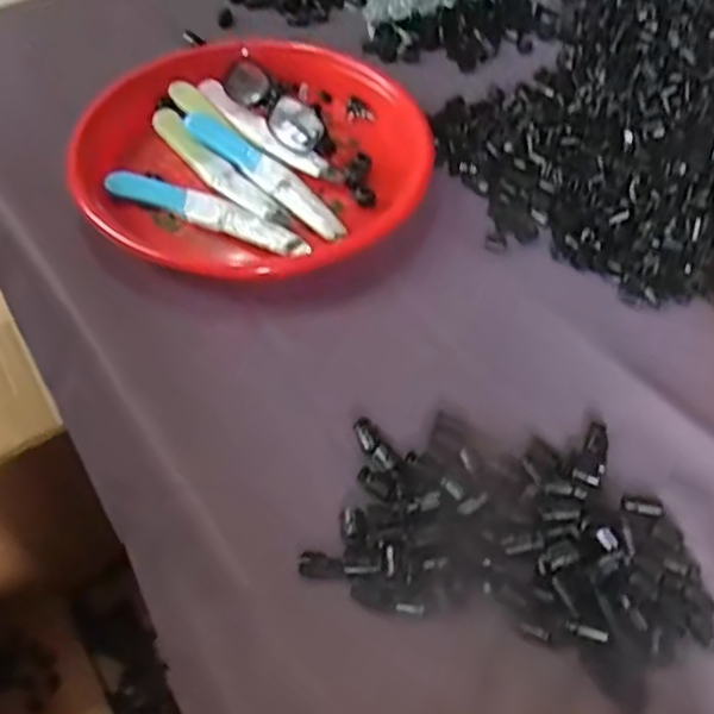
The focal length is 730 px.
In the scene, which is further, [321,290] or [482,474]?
[321,290]

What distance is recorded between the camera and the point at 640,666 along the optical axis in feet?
1.128

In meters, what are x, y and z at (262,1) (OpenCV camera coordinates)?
(-0.090, -0.336, 0.695)

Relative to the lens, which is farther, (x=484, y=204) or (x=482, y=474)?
(x=484, y=204)

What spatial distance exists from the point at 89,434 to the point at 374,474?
208 mm

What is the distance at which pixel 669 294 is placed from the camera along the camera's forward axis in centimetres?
48.6

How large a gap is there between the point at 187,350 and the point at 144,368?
0.028m

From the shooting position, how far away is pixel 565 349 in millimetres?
458

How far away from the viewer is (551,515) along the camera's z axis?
0.378m

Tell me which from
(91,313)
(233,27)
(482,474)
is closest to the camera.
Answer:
(482,474)

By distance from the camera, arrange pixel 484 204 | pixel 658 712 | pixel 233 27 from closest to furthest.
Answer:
pixel 658 712
pixel 484 204
pixel 233 27

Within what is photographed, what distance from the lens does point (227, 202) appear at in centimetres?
51.9

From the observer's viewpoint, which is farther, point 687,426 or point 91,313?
point 91,313

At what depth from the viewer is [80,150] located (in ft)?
1.734

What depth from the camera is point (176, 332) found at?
0.462 metres

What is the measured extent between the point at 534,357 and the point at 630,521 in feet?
0.387

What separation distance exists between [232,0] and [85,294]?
1.235 feet

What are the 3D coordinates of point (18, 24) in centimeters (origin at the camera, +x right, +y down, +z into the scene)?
(-32.0, -31.5, 69.6)

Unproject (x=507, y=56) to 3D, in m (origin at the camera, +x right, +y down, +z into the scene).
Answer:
(0.135, -0.269, 0.659)

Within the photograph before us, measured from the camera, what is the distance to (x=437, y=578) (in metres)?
0.366

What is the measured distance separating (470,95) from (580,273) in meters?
0.210

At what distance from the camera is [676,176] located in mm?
529

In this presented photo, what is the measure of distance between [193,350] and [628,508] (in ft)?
0.884
